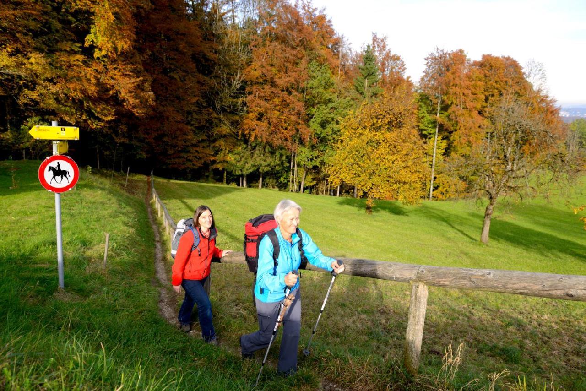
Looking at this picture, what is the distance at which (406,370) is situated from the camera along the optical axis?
3791mm

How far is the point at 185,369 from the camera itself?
11.6 feet

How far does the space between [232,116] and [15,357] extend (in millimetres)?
36758

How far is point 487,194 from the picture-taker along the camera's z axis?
66.3ft

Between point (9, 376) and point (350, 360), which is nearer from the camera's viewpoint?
point (9, 376)

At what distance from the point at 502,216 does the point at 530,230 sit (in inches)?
98.1

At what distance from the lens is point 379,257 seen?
1537 cm

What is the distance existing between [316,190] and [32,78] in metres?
38.4

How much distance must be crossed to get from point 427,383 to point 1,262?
24.3ft

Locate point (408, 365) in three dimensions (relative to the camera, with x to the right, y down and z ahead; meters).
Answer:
(1.35, 1.98, 3.79)

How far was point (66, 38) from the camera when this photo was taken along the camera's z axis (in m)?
18.2

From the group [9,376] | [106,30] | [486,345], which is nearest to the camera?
[9,376]

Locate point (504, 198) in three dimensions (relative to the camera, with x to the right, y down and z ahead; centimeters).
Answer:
(1322, 21, 2039)

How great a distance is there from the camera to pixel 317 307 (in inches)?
300

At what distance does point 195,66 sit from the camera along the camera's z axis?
33562 mm

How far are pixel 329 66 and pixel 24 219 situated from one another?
39828 millimetres

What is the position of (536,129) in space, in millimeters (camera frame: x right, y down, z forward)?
(13676, -3711, 18281)

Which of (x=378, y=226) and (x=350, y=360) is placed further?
(x=378, y=226)

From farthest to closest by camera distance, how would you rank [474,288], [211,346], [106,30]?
1. [106,30]
2. [211,346]
3. [474,288]

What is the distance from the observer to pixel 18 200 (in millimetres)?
12031

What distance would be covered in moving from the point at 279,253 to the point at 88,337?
7.40 feet

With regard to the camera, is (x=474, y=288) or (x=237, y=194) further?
(x=237, y=194)

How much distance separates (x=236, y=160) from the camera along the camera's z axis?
38.1 metres
